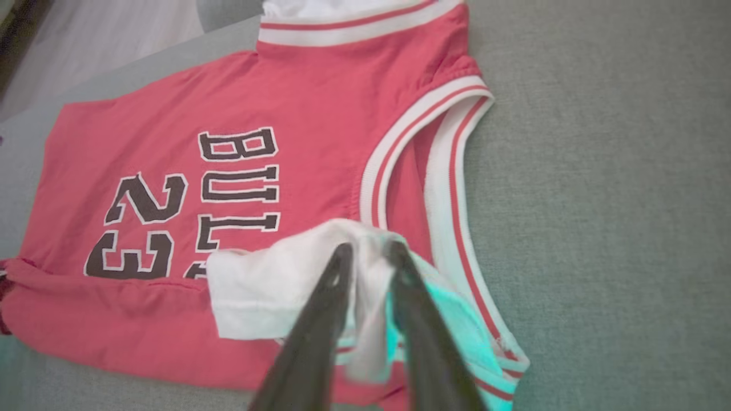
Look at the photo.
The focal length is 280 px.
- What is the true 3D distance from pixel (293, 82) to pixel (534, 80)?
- about 16.2 centimeters
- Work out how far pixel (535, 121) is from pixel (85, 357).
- about 32.1 centimeters
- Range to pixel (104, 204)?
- about 22.6 centimeters
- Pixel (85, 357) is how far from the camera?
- about 17.8 centimeters
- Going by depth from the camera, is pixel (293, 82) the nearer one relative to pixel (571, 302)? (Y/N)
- N
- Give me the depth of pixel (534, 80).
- about 16.7 centimeters
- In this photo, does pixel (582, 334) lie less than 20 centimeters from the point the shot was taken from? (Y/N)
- Y
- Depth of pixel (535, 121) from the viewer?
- about 15.9 centimeters
